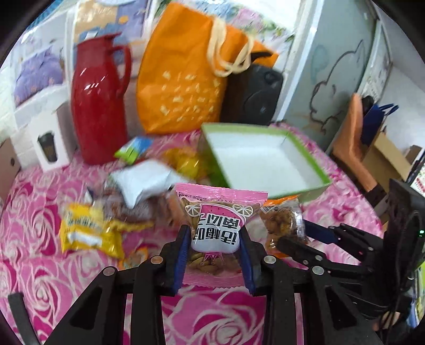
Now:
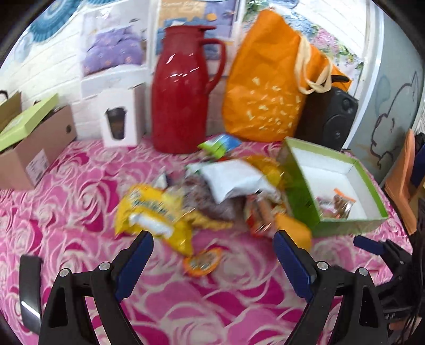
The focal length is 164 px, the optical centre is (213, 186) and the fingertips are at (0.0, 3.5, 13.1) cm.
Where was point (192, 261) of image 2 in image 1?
[124, 263]
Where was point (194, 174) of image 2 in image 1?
[111, 184]
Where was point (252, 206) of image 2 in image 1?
[164, 203]
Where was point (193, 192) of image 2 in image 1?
[110, 202]
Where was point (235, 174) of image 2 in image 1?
[144, 177]
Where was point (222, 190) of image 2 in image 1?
[132, 195]
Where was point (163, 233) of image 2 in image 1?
[96, 243]
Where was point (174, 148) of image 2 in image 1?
[101, 158]
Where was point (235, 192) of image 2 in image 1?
[145, 194]
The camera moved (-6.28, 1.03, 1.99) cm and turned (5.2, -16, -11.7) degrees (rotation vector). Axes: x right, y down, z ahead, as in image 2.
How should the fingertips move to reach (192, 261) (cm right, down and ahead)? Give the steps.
Match in image 1: (124, 263)
Lens distortion: too large to triangulate
Depth by eye ≈ 18.9 cm
Right of the camera ≈ -2.7 cm
Down from the camera ≈ 9.4 cm
From the fingertips = (right, down, depth) − fingertips = (-2.7, 9.4, 18.9) − (0.0, 3.5, 13.1) = (-2.7, 5.9, 5.8) cm
Between the fingers? no
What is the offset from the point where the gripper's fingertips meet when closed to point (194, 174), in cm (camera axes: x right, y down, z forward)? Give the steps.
Match in image 1: (111, 184)
Lens distortion: too large to triangulate
Depth by eye ≈ 23.0 cm
Right of the camera = (x − centre x) × depth ÷ focal length = (194 − 213) × 23.0 ÷ 164 = -2.7 cm
Down from the camera = (y − centre y) × depth ÷ focal length = (174 − 186) × 23.0 ÷ 164 = -1.7 cm
From the fingertips = (right, down, depth) − fingertips = (-2.7, -1.7, 23.0) − (0.0, 3.5, 13.1) = (-2.7, -5.2, 9.9) cm
Between the fingers? no
